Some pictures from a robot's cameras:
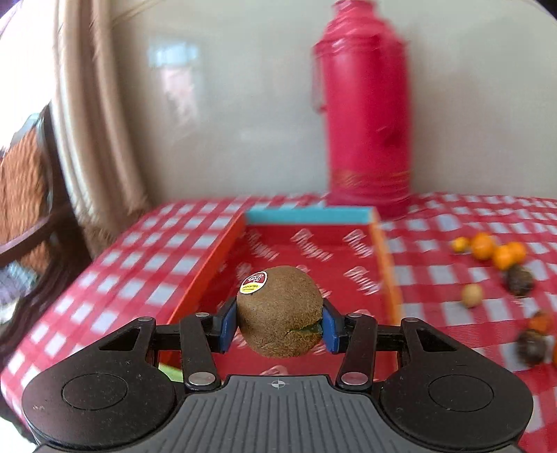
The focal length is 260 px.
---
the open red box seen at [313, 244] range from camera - 339 mm.
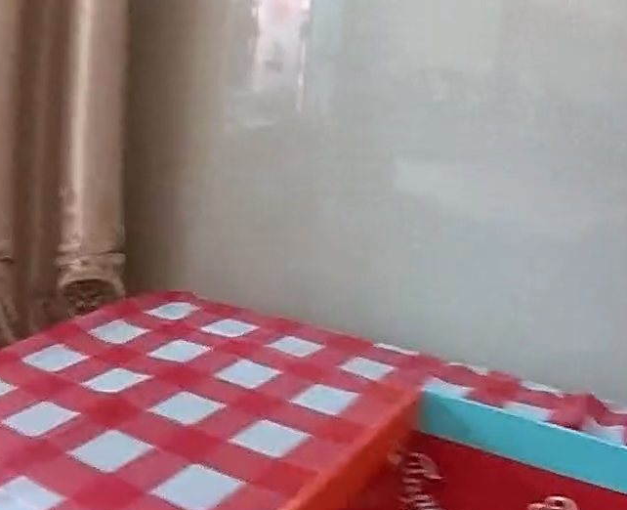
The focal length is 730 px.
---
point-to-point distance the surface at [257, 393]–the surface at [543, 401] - 185 mm.
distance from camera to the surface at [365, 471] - 267 mm.
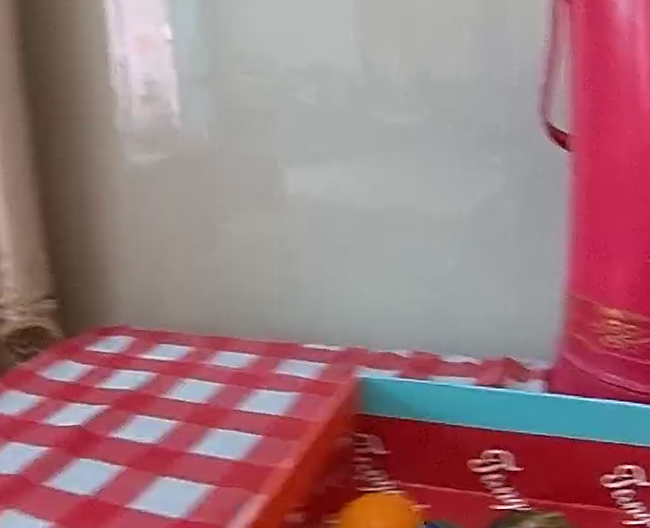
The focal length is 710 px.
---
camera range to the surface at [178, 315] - 636 mm.
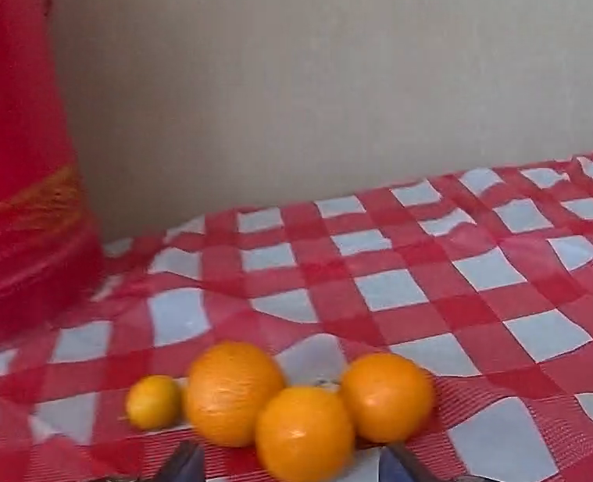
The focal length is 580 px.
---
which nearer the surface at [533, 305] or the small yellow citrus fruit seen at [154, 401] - The small yellow citrus fruit seen at [154, 401].
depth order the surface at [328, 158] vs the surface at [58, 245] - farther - The surface at [328, 158].
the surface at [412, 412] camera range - 185 mm.
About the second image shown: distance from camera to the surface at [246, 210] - 612 mm.
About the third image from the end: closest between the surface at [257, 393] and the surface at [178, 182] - The surface at [257, 393].
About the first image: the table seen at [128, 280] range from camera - 323 mm.
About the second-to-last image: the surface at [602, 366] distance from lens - 400 mm.
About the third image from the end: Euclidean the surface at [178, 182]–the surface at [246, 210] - 75 mm.
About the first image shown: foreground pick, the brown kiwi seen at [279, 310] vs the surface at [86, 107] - The brown kiwi seen at [279, 310].
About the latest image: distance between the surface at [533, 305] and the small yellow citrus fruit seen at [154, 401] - 179 mm.
